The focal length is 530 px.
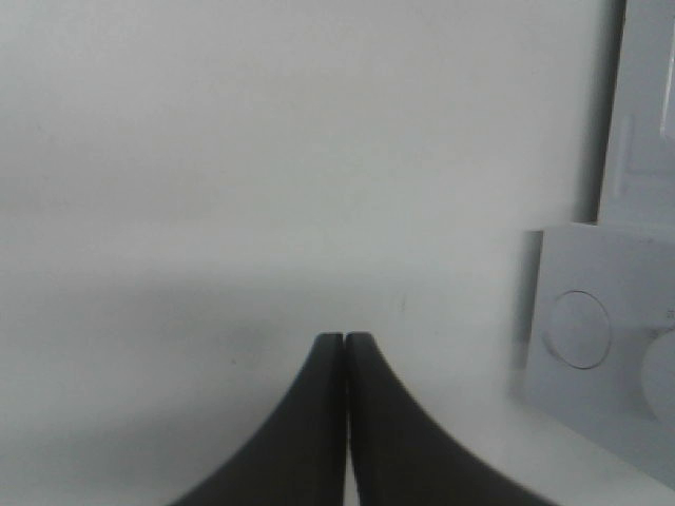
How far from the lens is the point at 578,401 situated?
0.230m

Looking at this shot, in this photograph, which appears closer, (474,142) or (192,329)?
(192,329)

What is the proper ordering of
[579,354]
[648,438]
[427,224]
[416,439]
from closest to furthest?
[416,439], [648,438], [579,354], [427,224]

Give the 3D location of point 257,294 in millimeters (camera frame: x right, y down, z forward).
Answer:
(-36, 27, 237)

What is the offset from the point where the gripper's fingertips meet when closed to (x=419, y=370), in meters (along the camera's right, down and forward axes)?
(0.038, 0.033, 0.161)

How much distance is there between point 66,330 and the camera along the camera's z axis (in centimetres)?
21.0

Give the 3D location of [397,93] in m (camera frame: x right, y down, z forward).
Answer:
(0.028, -0.066, 0.248)

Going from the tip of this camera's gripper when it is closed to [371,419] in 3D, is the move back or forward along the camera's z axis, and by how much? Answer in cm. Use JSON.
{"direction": "back", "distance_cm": 2.9}

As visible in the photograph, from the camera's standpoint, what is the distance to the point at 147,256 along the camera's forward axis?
0.711 feet

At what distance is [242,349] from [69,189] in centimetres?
9.8

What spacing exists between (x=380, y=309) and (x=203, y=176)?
108 mm

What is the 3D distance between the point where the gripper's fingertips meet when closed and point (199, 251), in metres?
0.129

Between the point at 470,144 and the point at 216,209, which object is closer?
the point at 216,209

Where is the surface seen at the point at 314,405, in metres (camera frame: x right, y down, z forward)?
(-0.004, 0.028, 0.086)

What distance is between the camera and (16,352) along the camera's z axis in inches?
8.03

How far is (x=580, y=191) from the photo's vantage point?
0.983 ft

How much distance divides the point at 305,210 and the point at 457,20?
0.386 feet

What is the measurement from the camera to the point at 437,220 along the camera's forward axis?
26.8cm

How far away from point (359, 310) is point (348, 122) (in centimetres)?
9.0

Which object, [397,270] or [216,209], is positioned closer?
[216,209]

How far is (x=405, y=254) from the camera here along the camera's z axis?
264 millimetres

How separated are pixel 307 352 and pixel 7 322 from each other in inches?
4.85

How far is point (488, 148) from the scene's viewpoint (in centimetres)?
27.3

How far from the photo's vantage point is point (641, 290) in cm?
20.7

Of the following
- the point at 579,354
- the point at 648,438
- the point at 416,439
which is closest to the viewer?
the point at 416,439

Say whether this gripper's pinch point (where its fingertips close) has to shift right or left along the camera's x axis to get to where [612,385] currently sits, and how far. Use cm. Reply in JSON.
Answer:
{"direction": "right", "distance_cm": 10.6}
